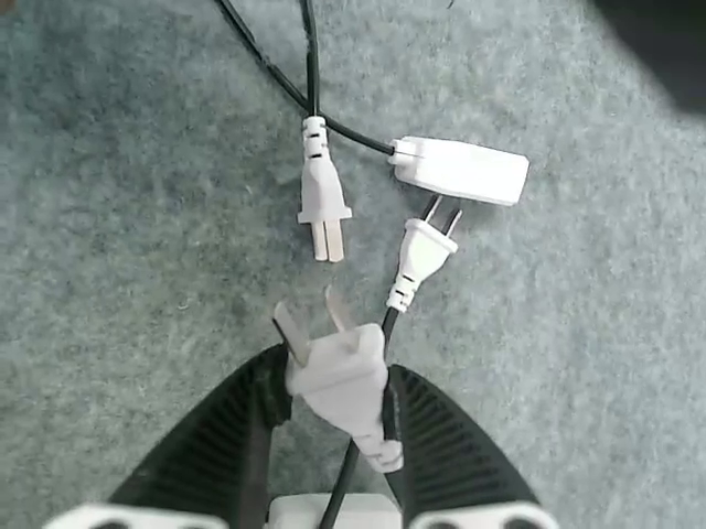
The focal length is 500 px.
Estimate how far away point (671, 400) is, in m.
0.316
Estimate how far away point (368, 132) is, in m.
0.195
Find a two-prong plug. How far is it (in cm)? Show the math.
Location: (427, 247)
Opposite edges: (402, 240), (438, 269)
Apparent size = √((438 - 402)² + (269 - 240)²) = 46 px
Actual size ≈ 1.9 cm
Distance = focal length × actual size / apparent size = 500 × 1.9 / 46 = 20.7 cm
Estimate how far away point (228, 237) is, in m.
0.174
